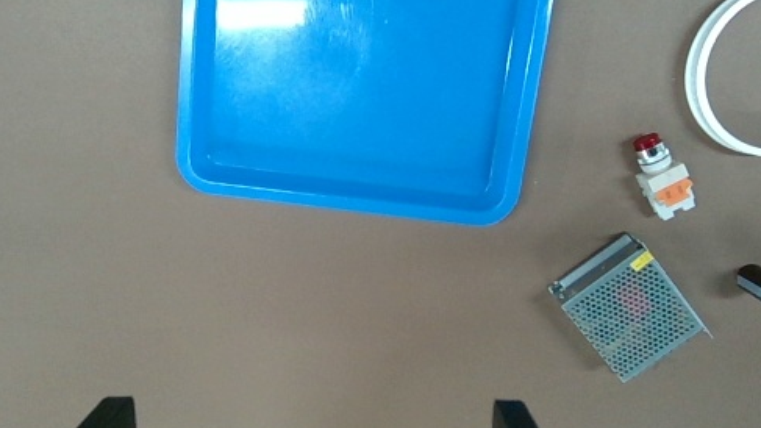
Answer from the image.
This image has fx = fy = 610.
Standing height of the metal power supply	4.0 cm.
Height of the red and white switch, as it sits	3.0 cm.
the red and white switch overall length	8.0 cm.
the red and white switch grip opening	4.2 cm.
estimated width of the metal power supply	9.9 cm.
